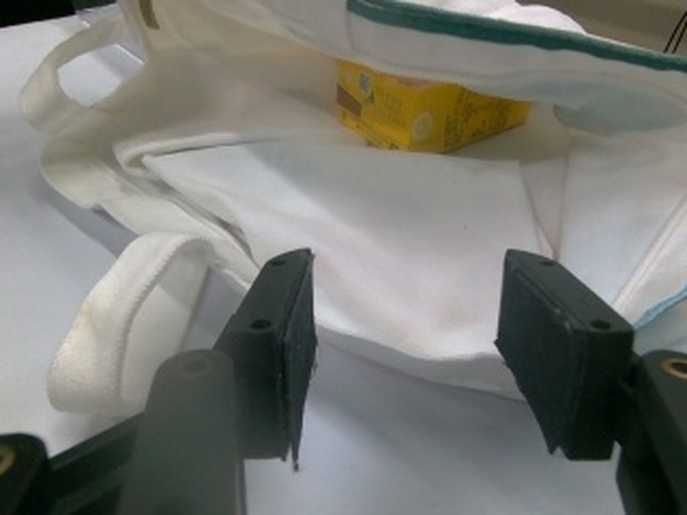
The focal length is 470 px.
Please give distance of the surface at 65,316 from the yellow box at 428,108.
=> 7.6 inches
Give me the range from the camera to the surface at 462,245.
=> 7.5 inches
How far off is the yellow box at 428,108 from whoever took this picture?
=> 9.4 inches
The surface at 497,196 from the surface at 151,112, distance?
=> 7.5 inches
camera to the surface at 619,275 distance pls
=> 6.4 inches
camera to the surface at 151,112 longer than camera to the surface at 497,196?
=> yes
